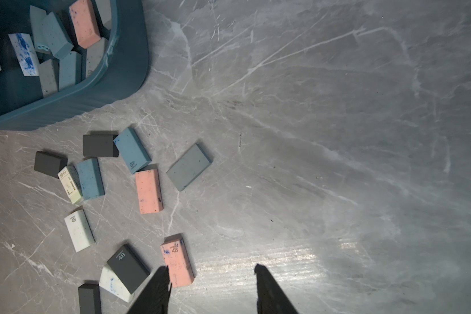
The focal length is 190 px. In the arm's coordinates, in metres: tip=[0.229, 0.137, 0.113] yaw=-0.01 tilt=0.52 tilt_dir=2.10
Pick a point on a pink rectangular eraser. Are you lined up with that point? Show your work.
Pink rectangular eraser: at (173, 249)
Going straight down, the gripper lands at: (243, 219)
Gap right in the image ≈ -0.072 m
Gap up in the image ≈ -0.033 m
Image right, in the arm's axes = (cos(yaw), sin(yaw)) = (cos(-0.01), sin(-0.01)) = (1.000, -0.010)
Image up, in the arm's axes = (-sin(yaw), cos(yaw)) = (0.010, 1.000)
Move = gap right × image right + gap up × image up = -0.072 × (1.000, -0.010) + (-0.033) × (0.010, 1.000) = (-0.072, -0.032) m
Target = tip + move = (0.229, 0.137) + (-0.072, -0.032) = (0.157, 0.105) m
Length of the move = √((-0.072)² + (-0.032)²) = 0.079 m
Lined up (within 0.02 m)? 0.079 ≥ 0.02, so no
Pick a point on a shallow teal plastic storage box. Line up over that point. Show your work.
Shallow teal plastic storage box: at (2, 103)
Going straight down, the gripper lands at: (243, 219)
Gap right in the image ≈ -0.320 m
Gap up in the image ≈ 0.128 m
Image right, in the arm's axes = (cos(yaw), sin(yaw)) = (cos(-0.01), sin(-0.01)) = (1.000, -0.010)
Image up, in the arm's axes = (-sin(yaw), cos(yaw)) = (0.010, 1.000)
Move = gap right × image right + gap up × image up = -0.320 × (1.000, -0.010) + 0.128 × (0.010, 1.000) = (-0.319, 0.131) m
Target = tip + move = (0.229, 0.137) + (-0.319, 0.131) = (-0.090, 0.268) m
Length of the move = √((-0.319)² + 0.131²) = 0.345 m
Already lined up (within 0.02 m)? 0.345 ≥ 0.02, so no
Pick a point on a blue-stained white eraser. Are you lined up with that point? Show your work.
Blue-stained white eraser: at (21, 41)
Going straight down, the gripper lands at: (243, 219)
Gap right in the image ≈ -0.264 m
Gap up in the image ≈ 0.190 m
Image right, in the arm's axes = (cos(yaw), sin(yaw)) = (cos(-0.01), sin(-0.01)) = (1.000, -0.010)
Image up, in the arm's axes = (-sin(yaw), cos(yaw)) = (0.010, 1.000)
Move = gap right × image right + gap up × image up = -0.264 × (1.000, -0.010) + 0.190 × (0.010, 1.000) = (-0.262, 0.193) m
Target = tip + move = (0.229, 0.137) + (-0.262, 0.193) = (-0.033, 0.330) m
Length of the move = √((-0.262)² + 0.193²) = 0.325 m
Lined up (within 0.02 m)? 0.325 ≥ 0.02, so no
